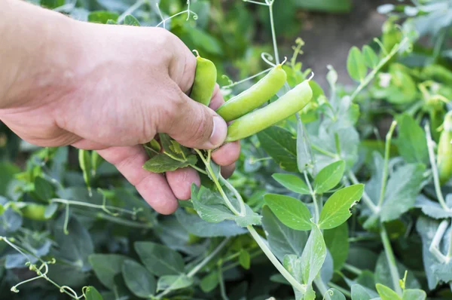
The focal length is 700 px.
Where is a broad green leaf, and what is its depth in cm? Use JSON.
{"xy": [207, 226], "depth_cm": 51.9}
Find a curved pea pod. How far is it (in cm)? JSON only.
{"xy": [270, 113], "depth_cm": 45.9}
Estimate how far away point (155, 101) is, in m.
0.43
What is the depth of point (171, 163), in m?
0.47
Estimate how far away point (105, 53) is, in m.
0.42
